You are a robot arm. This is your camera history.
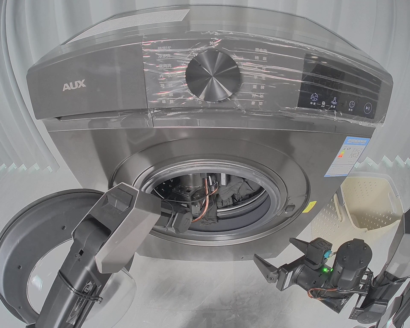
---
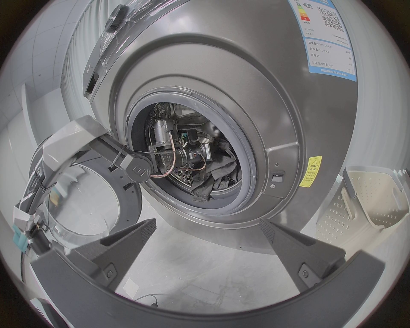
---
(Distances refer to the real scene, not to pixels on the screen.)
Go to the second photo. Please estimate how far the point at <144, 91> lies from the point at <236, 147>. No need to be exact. 18 cm.
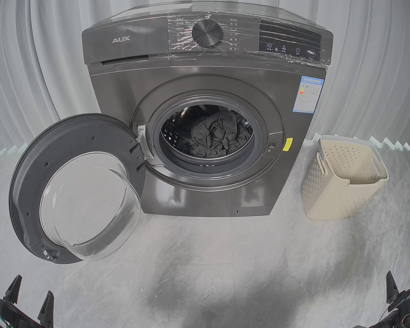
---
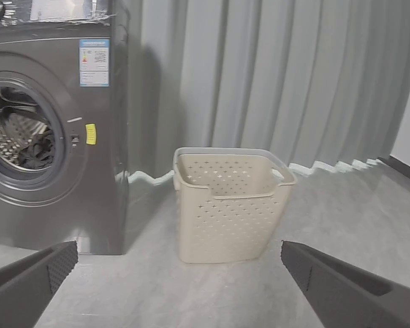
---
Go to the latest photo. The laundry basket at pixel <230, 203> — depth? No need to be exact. 65 cm.
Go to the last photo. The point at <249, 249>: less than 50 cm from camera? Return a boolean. False
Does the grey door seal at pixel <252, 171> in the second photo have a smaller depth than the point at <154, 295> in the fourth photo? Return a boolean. True
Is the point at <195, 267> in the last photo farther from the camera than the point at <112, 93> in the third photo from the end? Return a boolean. True
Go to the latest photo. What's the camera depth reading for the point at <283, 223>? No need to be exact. 103 cm.
